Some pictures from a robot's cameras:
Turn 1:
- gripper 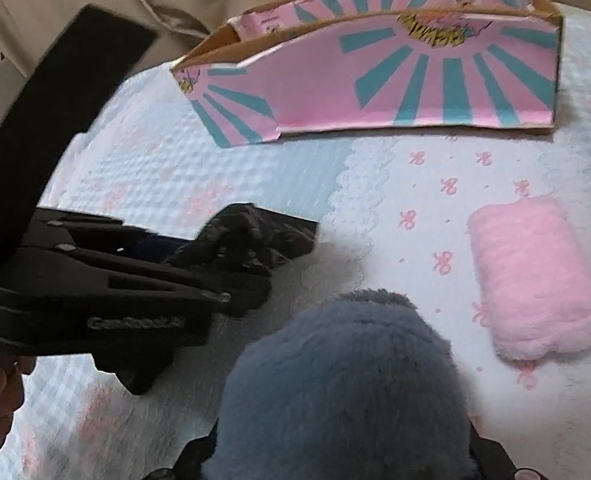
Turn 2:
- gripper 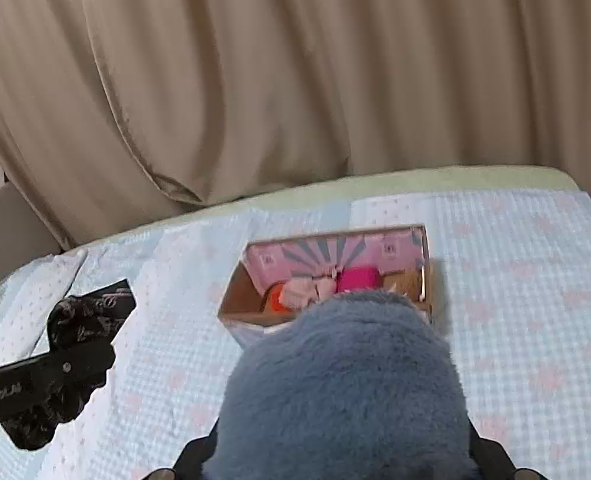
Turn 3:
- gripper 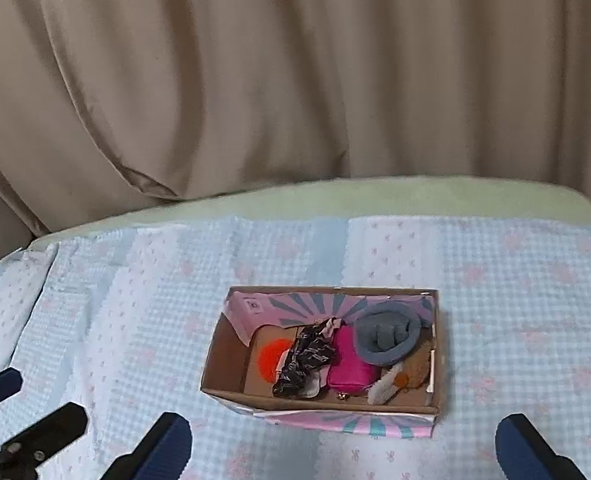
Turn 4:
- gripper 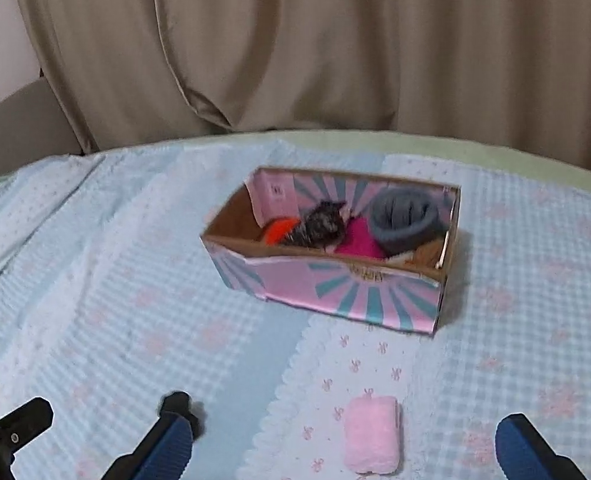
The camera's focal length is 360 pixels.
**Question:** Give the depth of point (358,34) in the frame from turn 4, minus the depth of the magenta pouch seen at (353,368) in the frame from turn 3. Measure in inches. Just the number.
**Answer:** 11.4

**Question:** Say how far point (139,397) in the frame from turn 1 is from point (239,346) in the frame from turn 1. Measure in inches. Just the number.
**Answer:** 3.0

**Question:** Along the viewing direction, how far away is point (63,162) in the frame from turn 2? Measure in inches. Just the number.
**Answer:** 45.6

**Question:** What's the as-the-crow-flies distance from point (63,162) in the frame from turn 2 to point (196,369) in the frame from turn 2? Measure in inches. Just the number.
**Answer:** 41.4

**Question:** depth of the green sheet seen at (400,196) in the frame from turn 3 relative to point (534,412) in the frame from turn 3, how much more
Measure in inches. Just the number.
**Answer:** 14.7

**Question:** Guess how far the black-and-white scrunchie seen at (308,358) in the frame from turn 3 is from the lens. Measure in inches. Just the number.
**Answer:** 18.3

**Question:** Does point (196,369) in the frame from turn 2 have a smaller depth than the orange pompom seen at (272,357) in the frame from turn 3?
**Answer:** No.

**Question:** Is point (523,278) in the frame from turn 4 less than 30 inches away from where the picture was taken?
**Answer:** Yes.

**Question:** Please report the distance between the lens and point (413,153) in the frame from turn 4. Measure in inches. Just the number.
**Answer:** 28.8

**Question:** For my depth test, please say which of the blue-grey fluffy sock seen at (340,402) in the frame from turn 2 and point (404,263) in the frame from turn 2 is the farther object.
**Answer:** point (404,263) in the frame from turn 2

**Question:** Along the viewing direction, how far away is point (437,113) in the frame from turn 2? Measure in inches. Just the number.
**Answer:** 33.0

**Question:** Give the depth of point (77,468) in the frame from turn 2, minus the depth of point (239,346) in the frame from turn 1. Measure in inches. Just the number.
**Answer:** 11.8

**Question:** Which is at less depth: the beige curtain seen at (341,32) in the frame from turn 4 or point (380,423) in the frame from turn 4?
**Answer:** point (380,423) in the frame from turn 4

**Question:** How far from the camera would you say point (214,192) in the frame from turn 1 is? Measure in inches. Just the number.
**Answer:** 12.3

